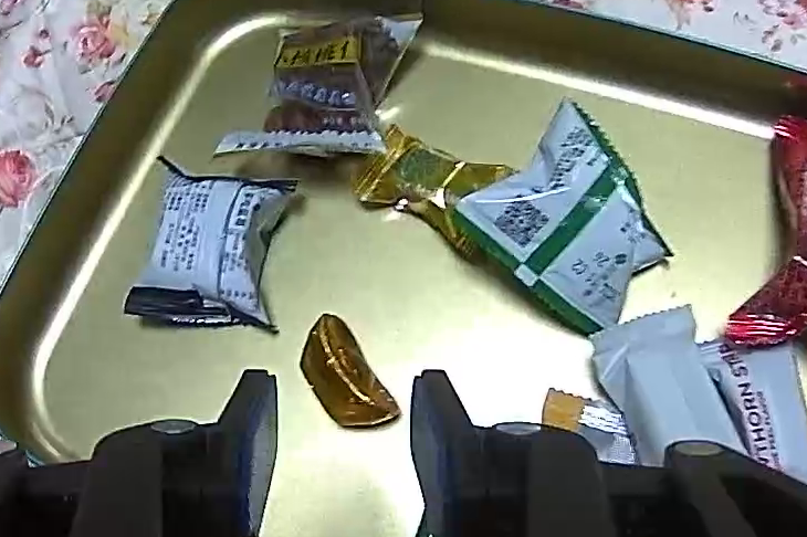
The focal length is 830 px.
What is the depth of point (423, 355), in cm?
25.7
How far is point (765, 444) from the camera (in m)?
0.207
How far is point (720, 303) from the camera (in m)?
0.241
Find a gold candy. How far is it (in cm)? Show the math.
Location: (334, 367)
Opposite edges: (311, 328), (373, 425)
Apparent span = √((373 - 311)² + (425 - 328)²) = 115 px
Actual span ≈ 3.5 cm
Distance from the camera = focal length · actual span / apparent span = 830 · 3.5 / 115 = 25.3 cm
